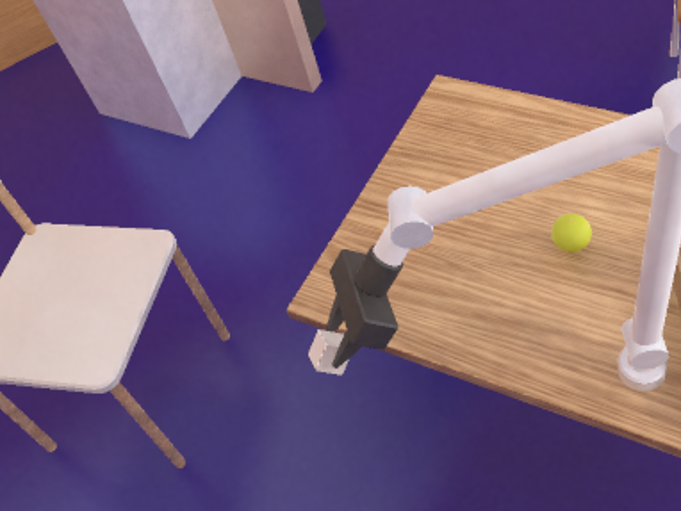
What distance is pixel (631, 337) from the camera at? Use metres.
Answer:
1.32 meters
Camera-to-cube at (327, 351) range? Use metres.
Answer:
1.29 meters
please estimate depth for pixel (603, 130)
Use metres.
Answer:
0.99 meters
From the camera, how far is pixel (603, 485)? Use metres.
Answer:
2.00 meters
Along the viewing direction, how far away is pixel (402, 184)? Use metres.
Answer:
1.77 meters
Estimate how far from the lens pixel (671, 127) is. Use metres.
Answer:
0.93 meters
Could you estimate how far pixel (59, 365) is from the camera? Use metres.
Answer:
1.97 meters
Pixel (466, 137): less than 4 meters from camera? Answer yes or no.
Answer:
yes
